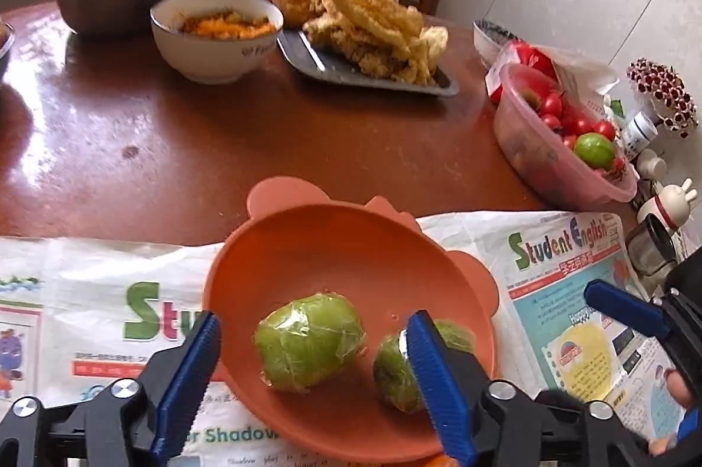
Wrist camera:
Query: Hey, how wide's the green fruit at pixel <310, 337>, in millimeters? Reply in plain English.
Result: A grasp on the green fruit at pixel <310, 337> requires a jaw opening of about 46 millimeters.
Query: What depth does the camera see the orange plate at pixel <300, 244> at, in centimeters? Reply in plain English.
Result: Looking through the camera, the orange plate at pixel <300, 244> is about 20.3 centimeters away.
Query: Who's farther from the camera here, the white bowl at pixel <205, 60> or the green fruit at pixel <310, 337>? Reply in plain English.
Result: Of the two, the white bowl at pixel <205, 60> and the green fruit at pixel <310, 337>, the farther is the white bowl.
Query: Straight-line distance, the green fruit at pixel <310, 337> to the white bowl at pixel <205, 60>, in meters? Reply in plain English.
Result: Taking depth into account, the green fruit at pixel <310, 337> and the white bowl at pixel <205, 60> are 0.220 meters apart.
